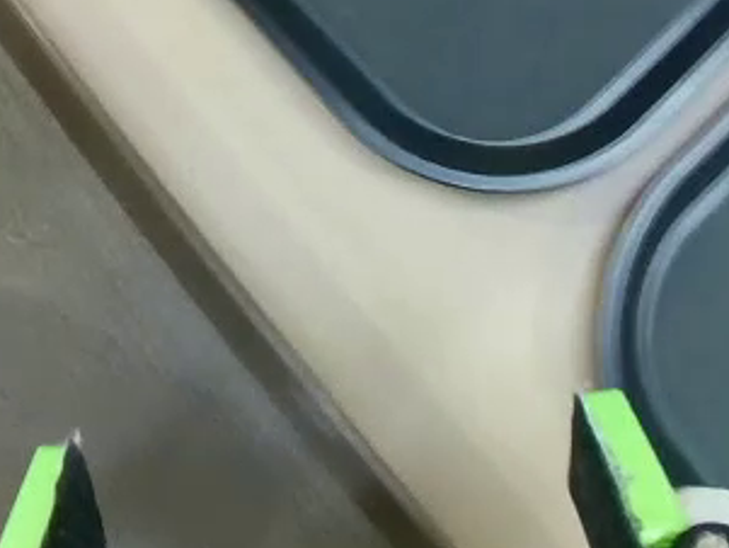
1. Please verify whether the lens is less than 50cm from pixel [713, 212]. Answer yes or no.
Yes.
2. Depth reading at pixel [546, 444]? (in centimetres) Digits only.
23.9
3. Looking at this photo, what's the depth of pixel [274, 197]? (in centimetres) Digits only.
23.6
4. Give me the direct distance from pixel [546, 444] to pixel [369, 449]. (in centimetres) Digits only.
4.9
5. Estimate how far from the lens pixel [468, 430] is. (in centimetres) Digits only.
23.8
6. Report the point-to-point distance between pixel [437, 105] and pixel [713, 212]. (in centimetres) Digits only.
8.6
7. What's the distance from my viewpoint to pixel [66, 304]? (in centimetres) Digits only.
23.1
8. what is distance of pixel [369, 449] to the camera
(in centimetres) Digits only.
23.3
